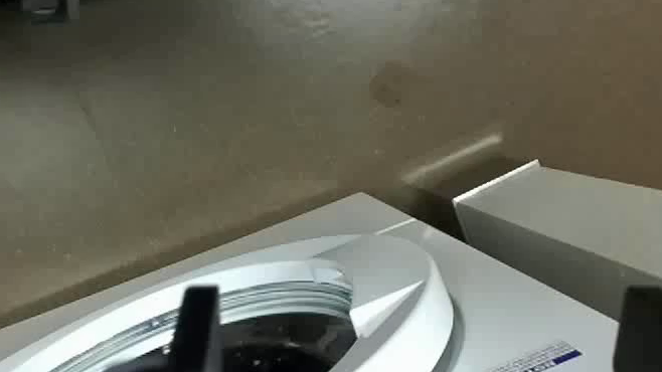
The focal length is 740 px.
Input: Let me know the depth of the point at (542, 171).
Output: 112.9cm
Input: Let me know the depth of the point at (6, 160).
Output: 109.9cm
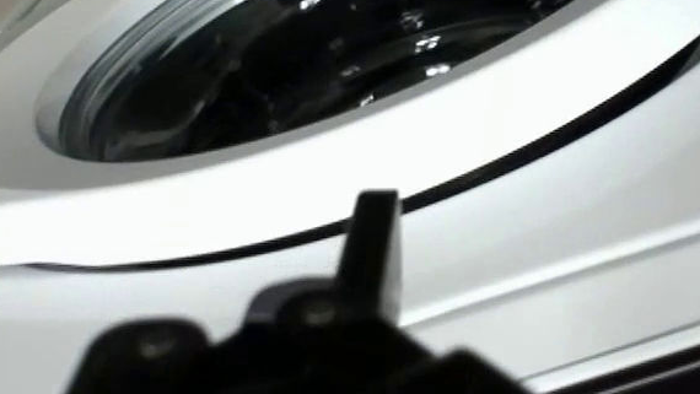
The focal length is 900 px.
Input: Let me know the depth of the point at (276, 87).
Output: 67.2cm
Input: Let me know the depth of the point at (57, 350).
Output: 39.8cm
